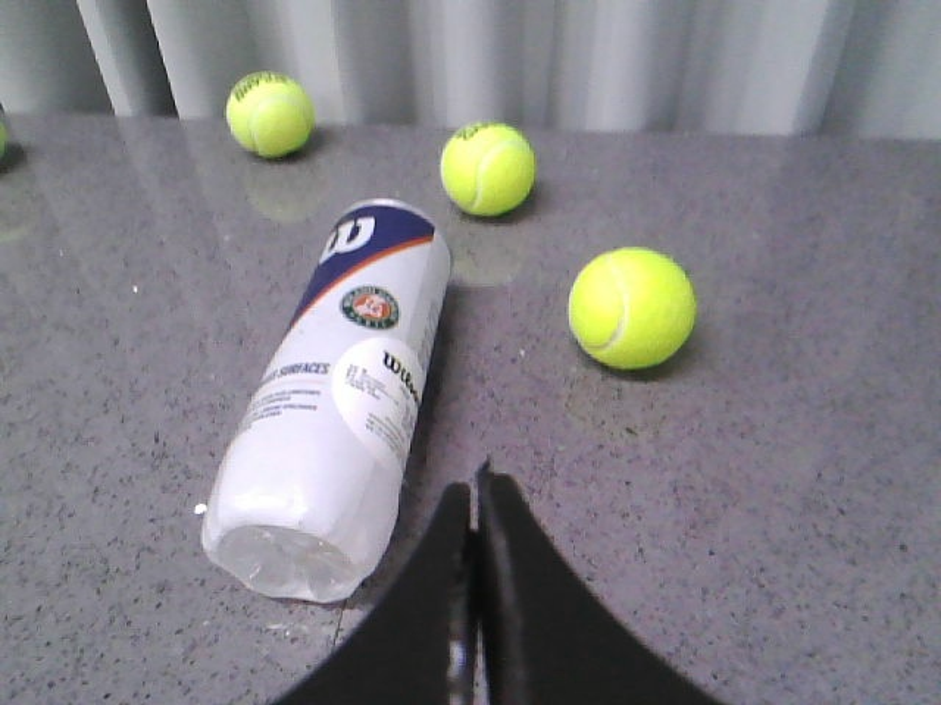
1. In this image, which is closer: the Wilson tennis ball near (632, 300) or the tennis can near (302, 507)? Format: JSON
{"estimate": "tennis can"}
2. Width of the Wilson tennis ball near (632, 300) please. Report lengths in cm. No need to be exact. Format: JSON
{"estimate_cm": 7}
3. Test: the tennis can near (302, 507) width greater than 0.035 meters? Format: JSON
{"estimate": true}
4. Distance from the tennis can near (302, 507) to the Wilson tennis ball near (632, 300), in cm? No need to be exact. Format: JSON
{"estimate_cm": 20}
